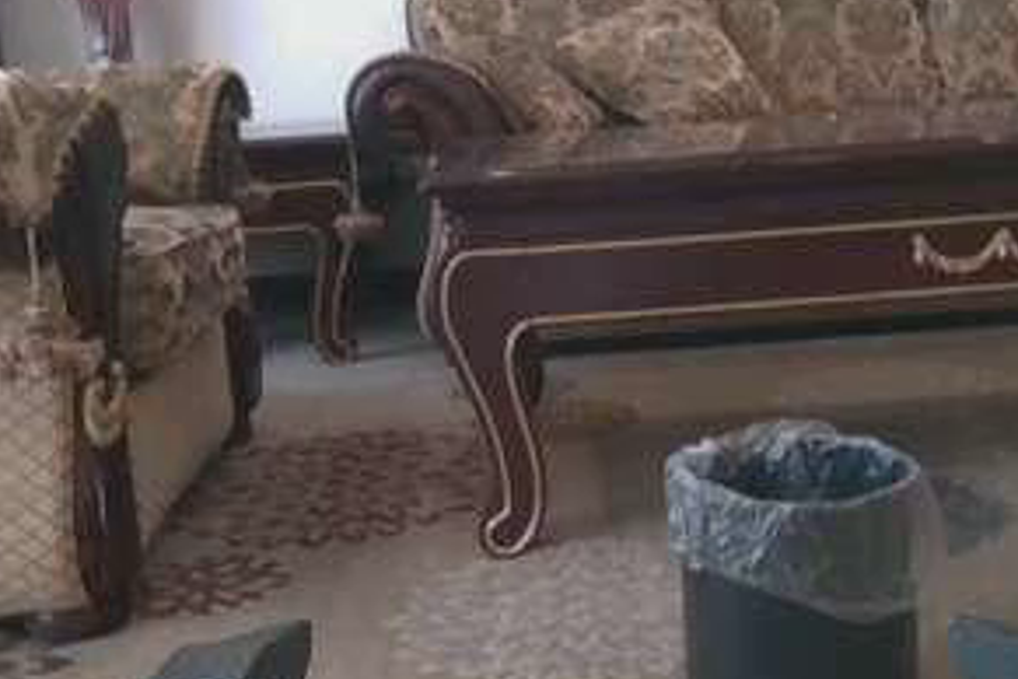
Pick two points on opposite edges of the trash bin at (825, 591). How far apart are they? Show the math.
Real span ≈ 20.2 cm
Opposite edges: (683, 591), (914, 591)
Span in pixels = 914 - 683 = 231 px
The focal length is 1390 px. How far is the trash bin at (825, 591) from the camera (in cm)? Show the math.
Distance from the camera = focal length · real span / span in pixels = 1390 · 20.2 / 231 = 121.5 cm
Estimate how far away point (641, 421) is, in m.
2.415
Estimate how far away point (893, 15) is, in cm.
344.0
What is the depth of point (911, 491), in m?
1.200
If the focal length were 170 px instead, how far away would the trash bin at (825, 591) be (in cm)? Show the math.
Distance from the camera = focal length · real span / span in pixels = 170 · 20.2 / 231 = 14.9 cm
